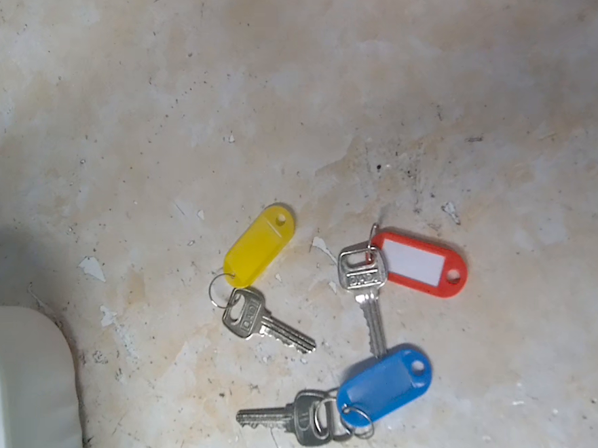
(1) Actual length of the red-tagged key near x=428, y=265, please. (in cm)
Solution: 3.9
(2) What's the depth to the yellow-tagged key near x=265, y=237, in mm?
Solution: 245
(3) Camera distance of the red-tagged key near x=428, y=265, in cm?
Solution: 22.0
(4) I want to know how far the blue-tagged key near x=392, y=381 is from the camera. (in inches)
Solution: 8.7
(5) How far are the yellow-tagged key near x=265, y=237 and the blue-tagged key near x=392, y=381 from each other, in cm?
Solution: 9.2
